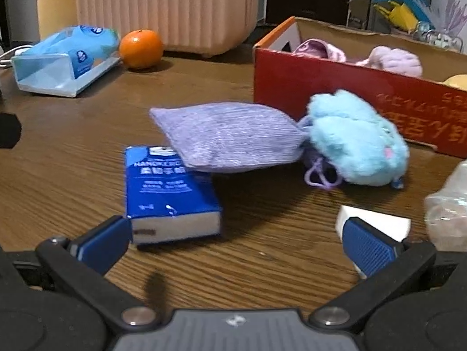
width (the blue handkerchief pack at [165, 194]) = 5 cm.
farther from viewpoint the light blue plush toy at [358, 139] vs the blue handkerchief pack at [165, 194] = The light blue plush toy.
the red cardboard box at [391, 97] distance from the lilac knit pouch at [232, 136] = 17 cm.
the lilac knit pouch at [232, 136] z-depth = 19 cm.
